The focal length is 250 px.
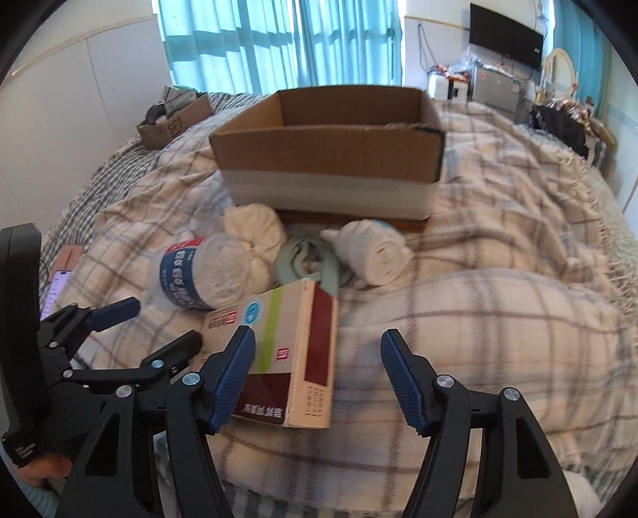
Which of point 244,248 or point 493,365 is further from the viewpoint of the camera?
point 244,248

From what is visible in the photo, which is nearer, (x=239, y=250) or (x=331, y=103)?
(x=239, y=250)

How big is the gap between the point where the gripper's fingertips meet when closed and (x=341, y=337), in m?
0.014

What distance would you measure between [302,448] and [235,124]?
0.303 m

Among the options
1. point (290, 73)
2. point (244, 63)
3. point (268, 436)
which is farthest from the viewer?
point (290, 73)

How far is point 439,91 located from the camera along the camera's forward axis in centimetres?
131.1

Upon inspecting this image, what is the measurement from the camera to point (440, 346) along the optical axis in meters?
0.119

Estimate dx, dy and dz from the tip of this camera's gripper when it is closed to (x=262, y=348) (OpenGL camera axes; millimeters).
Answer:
(-30, -5, 10)

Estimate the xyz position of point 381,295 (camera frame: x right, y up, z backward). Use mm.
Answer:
(45, -20, -175)

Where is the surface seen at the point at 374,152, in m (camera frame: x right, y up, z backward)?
(0.044, 0.091, -0.176)

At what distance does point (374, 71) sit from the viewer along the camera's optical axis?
1.701 meters

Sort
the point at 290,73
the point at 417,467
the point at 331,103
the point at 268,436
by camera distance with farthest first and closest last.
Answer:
1. the point at 290,73
2. the point at 331,103
3. the point at 268,436
4. the point at 417,467

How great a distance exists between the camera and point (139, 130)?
1.669 feet

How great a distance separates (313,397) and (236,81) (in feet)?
5.017

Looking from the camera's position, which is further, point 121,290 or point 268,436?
point 121,290

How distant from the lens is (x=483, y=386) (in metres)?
0.103

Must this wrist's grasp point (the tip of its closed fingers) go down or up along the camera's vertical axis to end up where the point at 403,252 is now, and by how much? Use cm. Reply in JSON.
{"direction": "up", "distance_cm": 4.9}

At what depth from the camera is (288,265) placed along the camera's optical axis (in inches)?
8.15

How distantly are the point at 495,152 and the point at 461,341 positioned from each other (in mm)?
370

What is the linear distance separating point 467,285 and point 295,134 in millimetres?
173

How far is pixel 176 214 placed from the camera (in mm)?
314

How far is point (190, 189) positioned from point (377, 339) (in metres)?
0.351

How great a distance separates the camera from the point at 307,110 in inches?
12.57

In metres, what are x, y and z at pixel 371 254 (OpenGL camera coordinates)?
(0.038, 0.010, -0.175)

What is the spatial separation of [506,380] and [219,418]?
0.478 ft

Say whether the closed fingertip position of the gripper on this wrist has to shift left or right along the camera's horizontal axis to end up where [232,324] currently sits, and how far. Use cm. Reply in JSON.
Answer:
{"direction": "left", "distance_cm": 5.6}

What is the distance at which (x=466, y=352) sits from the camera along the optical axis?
0.373 feet
